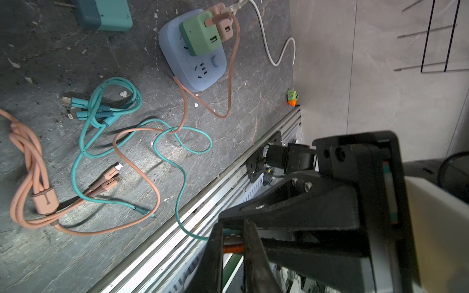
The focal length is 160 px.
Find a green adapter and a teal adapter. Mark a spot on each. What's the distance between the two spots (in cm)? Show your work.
Green adapter: at (201, 37), depth ≈ 20.6 cm
Teal adapter: at (98, 14), depth ≈ 16.2 cm
Difference in the image plane ≈ 9.3 cm
Depth difference = 20.6 - 16.2 = 4.4 cm
Total distance = √(difference in the image plane² + depth difference²) = √(9.3² + 4.4²) = 10.3 cm
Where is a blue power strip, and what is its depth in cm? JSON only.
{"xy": [197, 70], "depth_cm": 25.3}
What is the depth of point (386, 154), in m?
0.086
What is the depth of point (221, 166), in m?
0.365
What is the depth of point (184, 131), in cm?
28.2
